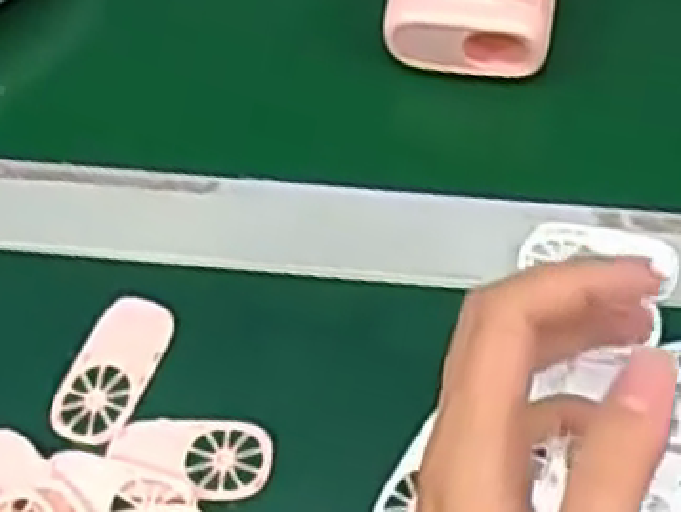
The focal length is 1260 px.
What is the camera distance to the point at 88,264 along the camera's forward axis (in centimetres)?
52.1

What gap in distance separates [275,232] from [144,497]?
115 millimetres

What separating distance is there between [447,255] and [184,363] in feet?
0.352

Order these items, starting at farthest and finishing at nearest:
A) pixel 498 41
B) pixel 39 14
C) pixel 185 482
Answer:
pixel 39 14 → pixel 498 41 → pixel 185 482

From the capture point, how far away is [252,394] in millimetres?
474

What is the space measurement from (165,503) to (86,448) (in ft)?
0.125

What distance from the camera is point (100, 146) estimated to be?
0.637 m

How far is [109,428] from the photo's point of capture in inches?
18.66

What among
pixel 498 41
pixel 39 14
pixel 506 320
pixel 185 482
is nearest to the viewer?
pixel 506 320

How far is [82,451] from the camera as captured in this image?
467 millimetres

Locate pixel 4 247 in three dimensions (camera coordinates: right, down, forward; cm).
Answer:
(-13.3, -0.4, 52.6)

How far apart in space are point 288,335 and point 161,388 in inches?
1.98

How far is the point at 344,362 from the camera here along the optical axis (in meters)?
0.472

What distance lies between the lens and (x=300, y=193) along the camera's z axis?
1.675 ft

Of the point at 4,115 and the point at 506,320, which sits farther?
the point at 4,115

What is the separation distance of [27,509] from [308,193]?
15.6cm

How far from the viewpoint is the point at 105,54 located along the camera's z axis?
0.619 meters

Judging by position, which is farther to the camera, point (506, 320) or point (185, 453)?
point (185, 453)

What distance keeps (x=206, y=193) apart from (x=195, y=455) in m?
0.112

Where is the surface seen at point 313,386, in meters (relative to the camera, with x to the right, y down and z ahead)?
(-0.009, 0.048, 0.470)

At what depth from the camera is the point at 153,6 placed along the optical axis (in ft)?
2.003

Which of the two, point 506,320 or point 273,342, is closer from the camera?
point 506,320

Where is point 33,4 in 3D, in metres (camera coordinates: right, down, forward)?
(-0.142, -0.118, 0.612)
